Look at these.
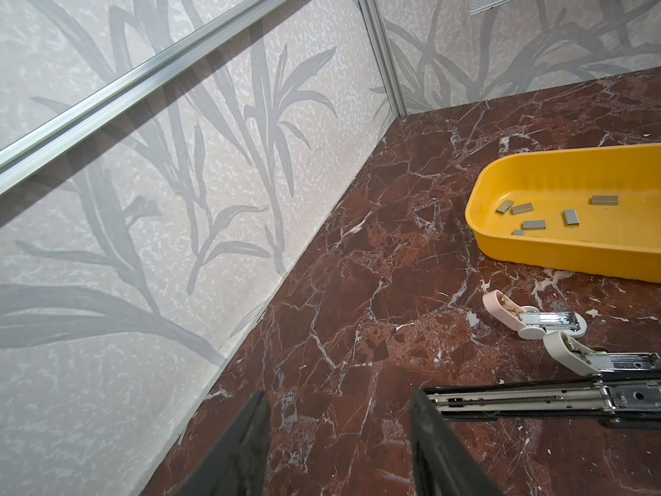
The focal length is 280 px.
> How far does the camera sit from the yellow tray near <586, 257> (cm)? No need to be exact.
30 cm
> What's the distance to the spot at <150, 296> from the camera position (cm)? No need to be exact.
45 cm
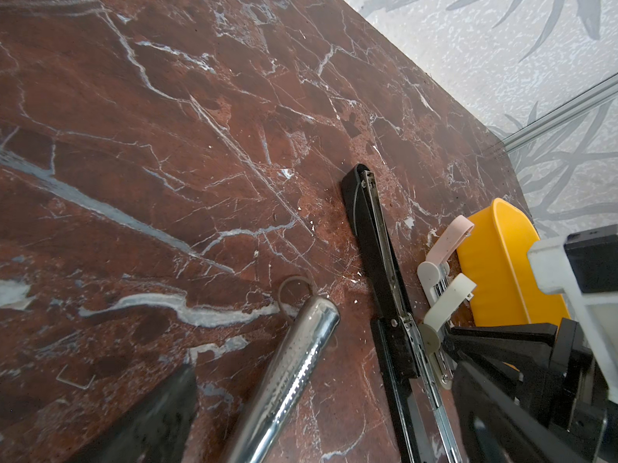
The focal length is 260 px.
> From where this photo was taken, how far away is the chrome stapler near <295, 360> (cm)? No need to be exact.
15 cm
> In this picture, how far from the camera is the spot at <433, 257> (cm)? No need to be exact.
28 cm
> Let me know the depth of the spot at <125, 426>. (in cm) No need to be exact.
7 cm
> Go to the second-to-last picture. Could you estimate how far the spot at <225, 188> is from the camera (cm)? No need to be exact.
52 cm
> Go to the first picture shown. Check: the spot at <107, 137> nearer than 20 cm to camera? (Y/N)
N
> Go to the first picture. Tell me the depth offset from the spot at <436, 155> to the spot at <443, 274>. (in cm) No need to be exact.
-20 cm
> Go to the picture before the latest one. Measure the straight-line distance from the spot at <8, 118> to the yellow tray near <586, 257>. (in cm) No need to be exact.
68 cm
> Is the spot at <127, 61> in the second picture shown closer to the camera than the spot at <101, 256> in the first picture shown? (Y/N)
Y
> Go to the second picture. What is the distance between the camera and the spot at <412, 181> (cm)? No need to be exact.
36 cm
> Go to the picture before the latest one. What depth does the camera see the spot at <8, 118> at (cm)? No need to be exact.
33 cm
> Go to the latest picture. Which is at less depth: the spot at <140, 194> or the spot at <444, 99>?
the spot at <140, 194>
